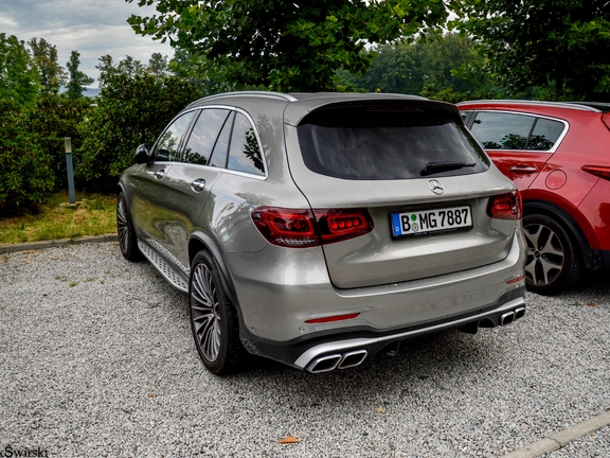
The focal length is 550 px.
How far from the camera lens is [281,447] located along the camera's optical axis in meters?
2.86

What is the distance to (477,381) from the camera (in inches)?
141

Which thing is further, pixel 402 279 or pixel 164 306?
pixel 164 306

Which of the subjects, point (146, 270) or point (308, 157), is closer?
point (308, 157)

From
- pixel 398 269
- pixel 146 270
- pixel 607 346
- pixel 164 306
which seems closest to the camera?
pixel 398 269

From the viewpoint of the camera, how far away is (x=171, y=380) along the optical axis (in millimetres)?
3592

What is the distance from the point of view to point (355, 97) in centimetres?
340

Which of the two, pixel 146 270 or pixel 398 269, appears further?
pixel 146 270

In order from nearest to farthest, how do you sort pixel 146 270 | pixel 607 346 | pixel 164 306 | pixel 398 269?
pixel 398 269, pixel 607 346, pixel 164 306, pixel 146 270

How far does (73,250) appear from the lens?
23.2 feet

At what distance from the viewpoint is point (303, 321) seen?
9.25 feet

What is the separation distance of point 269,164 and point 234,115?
0.86 metres

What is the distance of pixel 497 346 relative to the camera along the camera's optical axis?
4121 mm

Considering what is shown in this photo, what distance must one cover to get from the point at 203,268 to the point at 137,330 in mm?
1195

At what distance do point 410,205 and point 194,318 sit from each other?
1.74 meters

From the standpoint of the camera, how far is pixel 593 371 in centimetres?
370

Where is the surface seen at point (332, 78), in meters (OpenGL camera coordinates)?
(0.38, 2.11, -7.78)

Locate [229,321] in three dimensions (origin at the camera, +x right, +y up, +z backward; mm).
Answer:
(-450, -551, -3279)

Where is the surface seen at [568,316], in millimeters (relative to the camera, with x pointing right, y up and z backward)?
(2236, -743, -4730)

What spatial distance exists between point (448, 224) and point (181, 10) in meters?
5.33

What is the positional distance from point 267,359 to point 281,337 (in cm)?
94

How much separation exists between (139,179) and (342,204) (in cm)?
319

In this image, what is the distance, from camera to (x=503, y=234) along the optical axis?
345 cm
